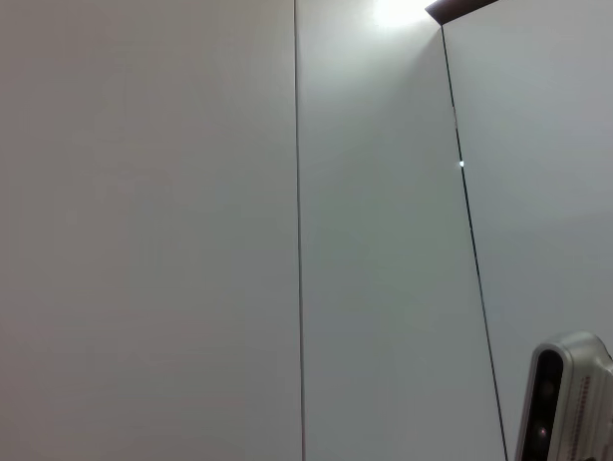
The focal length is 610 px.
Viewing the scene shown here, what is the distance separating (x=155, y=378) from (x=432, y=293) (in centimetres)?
45.6

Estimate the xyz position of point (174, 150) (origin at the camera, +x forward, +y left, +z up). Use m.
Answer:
(0.505, 0.109, 0.067)

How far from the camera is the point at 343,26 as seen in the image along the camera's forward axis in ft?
2.605

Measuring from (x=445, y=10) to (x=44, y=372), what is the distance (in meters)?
2.236

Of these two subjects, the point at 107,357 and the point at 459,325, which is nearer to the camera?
the point at 107,357

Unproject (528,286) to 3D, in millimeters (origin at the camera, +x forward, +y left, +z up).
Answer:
(886, -321, -82)

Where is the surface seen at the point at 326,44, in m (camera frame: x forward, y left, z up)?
(0.746, -0.024, 0.227)

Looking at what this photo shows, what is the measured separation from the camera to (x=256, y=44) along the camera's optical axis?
24.82 inches

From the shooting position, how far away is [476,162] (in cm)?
99.2

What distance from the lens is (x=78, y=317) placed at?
0.412m

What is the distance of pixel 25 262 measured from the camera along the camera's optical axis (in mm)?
398

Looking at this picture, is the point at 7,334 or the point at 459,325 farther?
the point at 459,325

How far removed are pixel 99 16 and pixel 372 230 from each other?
38.2cm

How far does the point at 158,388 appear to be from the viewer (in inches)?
17.43

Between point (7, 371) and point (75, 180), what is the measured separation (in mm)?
137

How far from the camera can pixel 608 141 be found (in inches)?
33.62

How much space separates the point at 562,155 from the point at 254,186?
53.4 cm

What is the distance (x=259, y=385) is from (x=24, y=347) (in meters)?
0.200

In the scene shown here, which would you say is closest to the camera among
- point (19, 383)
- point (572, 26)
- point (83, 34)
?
point (19, 383)

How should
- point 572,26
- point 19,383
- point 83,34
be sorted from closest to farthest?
point 19,383, point 83,34, point 572,26

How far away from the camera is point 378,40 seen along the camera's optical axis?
87.1 cm

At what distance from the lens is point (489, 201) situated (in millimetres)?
960

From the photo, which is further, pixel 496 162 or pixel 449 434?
pixel 496 162
